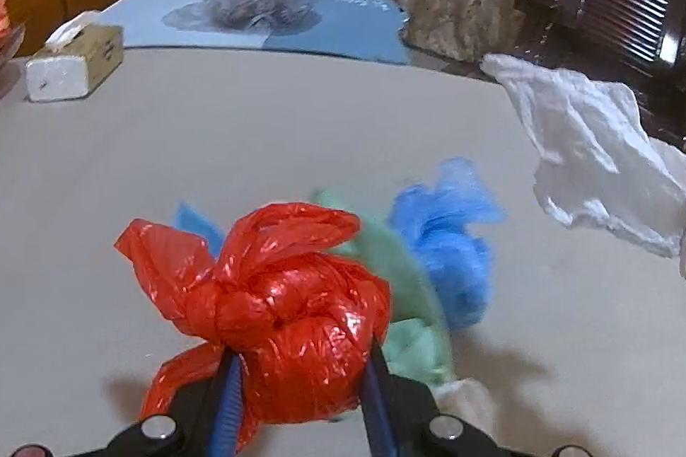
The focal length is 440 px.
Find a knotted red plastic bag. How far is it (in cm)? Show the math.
Location: (300, 313)
Opposite edges: (246, 216), (269, 422)
Size in the image = √((269 - 246)² + (422 - 216)²) = 207 px
Physical size ≈ 5.6 cm
Distance = focal length · physical size / size in the image = 440 · 5.6 / 207 = 11.9 cm
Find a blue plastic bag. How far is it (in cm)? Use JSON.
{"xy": [431, 220], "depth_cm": 26.9}
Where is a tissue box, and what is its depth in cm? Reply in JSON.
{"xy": [65, 73], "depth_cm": 41.2}
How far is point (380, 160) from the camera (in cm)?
38.3
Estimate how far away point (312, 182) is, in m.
0.35
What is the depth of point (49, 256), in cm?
27.2
